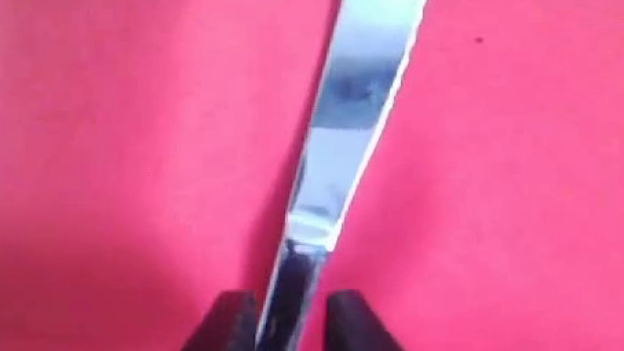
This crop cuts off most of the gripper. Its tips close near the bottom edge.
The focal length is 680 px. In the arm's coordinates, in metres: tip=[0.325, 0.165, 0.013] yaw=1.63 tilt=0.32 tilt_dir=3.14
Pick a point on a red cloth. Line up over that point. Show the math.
Red cloth: pixel (88, 28)
Spot straight below the gripper: (290, 311)
Gap right in the image ≈ -0.044 m
Gap up in the image ≈ 0.059 m
Image right, in the arm's axes = (cos(yaw), sin(yaw)) = (cos(1.63), sin(1.63)) = (-0.059, 0.998)
Image up, in the arm's axes = (-sin(yaw), cos(yaw)) = (-0.998, -0.059)
Move = gap right × image right + gap up × image up = -0.044 × (-0.059, 0.998) + 0.059 × (-0.998, -0.059) = (-0.056, -0.047) m
Goal = tip + move = (0.325, 0.165) + (-0.056, -0.047) = (0.269, 0.118) m
Distance to move = √((-0.056)² + (-0.047)²) = 0.073 m
Lined up already (within 0.02 m)? 0.073 ≥ 0.02, so no
